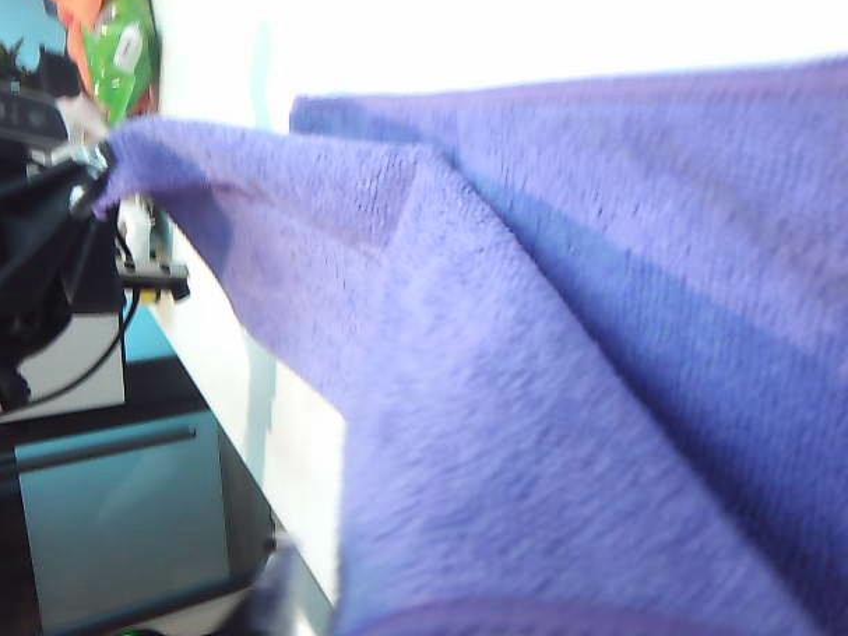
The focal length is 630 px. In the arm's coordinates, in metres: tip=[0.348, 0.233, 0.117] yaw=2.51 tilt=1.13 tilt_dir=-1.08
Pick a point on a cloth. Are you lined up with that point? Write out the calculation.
Cloth: pixel (583, 383)
Spot straight below the gripper: (536, 501)
Error right in the picture: about -0.013 m (measured in the arm's xy plane; from this camera angle, the point appears right of the landing spot)
Error up in the picture: about 0.015 m
Picture right, in the arm's axes = (cos(yaw), sin(yaw)) = (cos(2.51), sin(2.51)) = (-0.807, 0.590)
Picture up, in the arm's axes = (-sin(yaw), cos(yaw)) = (-0.590, -0.807)
Move = error right * picture right + error up * picture up = -0.013 * (-0.807, 0.590) + 0.015 * (-0.590, -0.807) = (0.002, -0.020) m
New position = tip + move = (0.348, 0.233) + (0.002, -0.020) = (0.350, 0.213) m
Distance to move = sqrt(0.002^2 + (-0.020)^2) = 0.02010 m
Lined up (within 0.02 m)? 0.02010 >= 0.02, so no
